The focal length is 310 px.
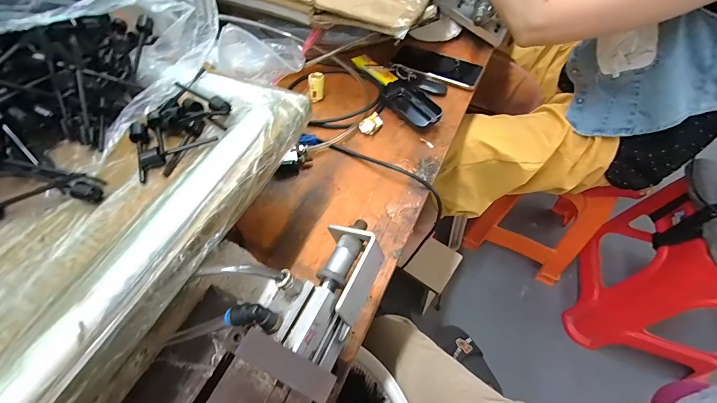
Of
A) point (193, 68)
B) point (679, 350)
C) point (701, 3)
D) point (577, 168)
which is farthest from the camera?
point (679, 350)

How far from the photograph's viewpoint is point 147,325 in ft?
0.68

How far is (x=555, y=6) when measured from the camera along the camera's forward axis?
18.36 inches

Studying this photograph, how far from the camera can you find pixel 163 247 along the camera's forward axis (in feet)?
0.72

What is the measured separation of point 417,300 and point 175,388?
0.86m

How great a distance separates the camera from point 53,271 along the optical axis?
219mm

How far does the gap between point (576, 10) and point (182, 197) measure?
0.57 meters

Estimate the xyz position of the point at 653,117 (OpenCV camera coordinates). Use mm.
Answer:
(530, -152, 566)

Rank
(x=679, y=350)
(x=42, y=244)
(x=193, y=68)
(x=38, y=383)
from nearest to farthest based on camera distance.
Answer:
(x=38, y=383) < (x=42, y=244) < (x=193, y=68) < (x=679, y=350)

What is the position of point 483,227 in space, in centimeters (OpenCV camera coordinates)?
(42.5, 8.9, 107.1)

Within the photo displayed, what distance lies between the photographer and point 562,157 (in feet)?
2.05

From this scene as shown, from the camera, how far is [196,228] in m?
0.23

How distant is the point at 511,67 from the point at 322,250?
2.823 feet

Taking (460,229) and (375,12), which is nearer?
(375,12)

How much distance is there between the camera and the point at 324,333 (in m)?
0.25

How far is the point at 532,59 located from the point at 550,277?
0.69 m

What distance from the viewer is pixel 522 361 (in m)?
0.99

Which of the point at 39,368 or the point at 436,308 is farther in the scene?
the point at 436,308

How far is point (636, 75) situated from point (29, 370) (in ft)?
2.71

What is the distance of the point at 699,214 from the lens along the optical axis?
705 millimetres

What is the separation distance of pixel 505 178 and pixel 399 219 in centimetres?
34.8

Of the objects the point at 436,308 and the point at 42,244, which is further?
the point at 436,308

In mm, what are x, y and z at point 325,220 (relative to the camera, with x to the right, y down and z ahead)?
(-41, 24, 399)
